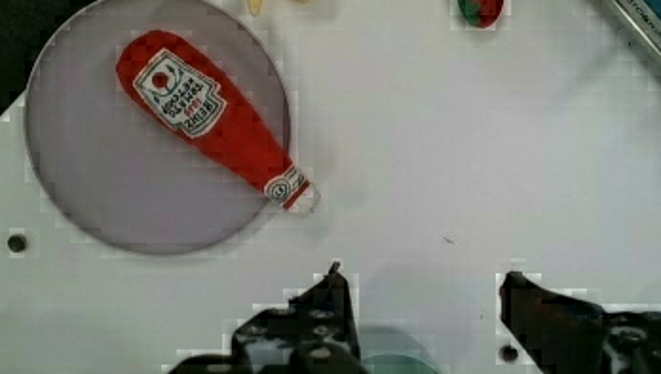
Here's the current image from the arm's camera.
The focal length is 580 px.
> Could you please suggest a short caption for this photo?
Robot gripper above a tabletop
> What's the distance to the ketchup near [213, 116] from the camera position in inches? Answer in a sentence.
The photo places the ketchup near [213, 116] at a depth of 19.6 inches.
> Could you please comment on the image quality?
The image is low in resolution, with visible blocky compression artefacts.
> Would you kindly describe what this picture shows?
A red ketchup bottle lies on a round grey plate on a white table, with dark gripper fingers at the bottom edge and a few other items partly in view.
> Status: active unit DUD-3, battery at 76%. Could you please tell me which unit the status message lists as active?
The active unit is DUD-3.
